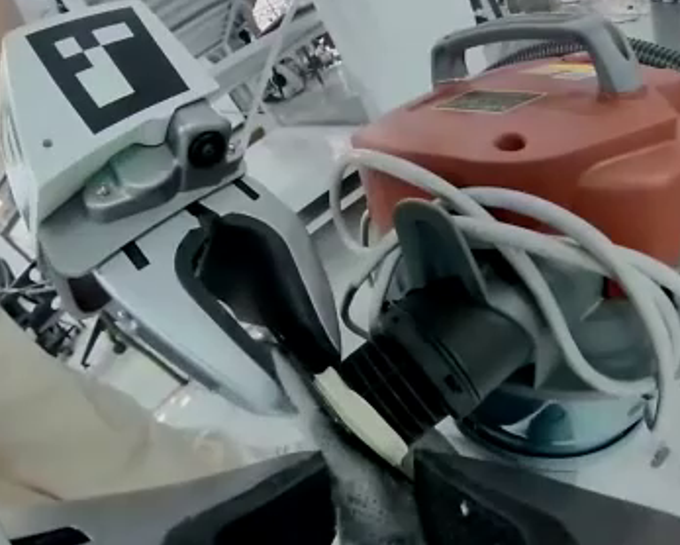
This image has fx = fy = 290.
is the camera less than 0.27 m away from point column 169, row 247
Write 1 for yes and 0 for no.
1
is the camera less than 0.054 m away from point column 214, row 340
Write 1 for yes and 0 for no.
0
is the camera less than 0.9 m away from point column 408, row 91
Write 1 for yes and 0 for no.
1
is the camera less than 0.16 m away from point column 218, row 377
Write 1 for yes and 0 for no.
1
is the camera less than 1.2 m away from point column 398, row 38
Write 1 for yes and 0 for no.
1
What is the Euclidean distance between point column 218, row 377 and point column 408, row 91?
27.1 in
